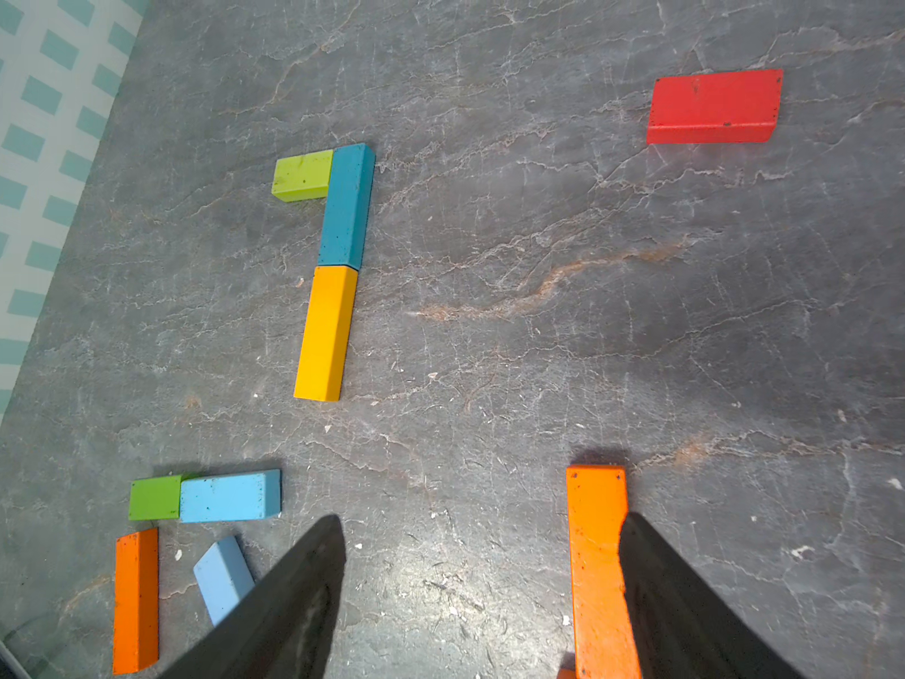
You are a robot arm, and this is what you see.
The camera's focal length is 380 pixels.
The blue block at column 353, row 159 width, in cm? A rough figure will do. 3
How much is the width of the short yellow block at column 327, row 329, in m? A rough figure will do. 0.03
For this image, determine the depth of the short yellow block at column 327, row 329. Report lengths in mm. 270
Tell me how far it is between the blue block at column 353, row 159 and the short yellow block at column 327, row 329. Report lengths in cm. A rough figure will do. 12
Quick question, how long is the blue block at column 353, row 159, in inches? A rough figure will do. 3
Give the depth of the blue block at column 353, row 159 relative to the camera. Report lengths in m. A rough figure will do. 0.29
